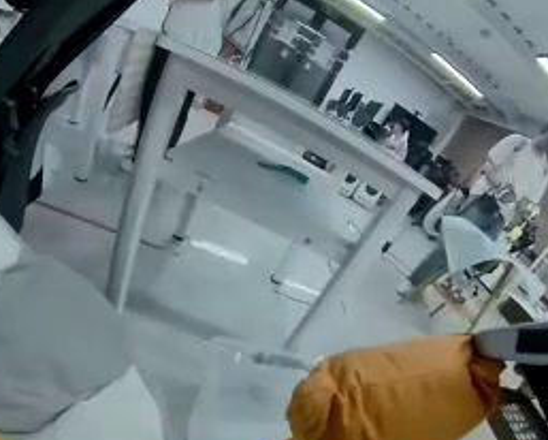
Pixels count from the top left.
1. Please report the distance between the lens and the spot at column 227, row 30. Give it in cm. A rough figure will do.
162 cm
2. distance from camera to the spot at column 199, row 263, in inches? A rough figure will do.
56 in
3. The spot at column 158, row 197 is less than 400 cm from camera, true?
yep
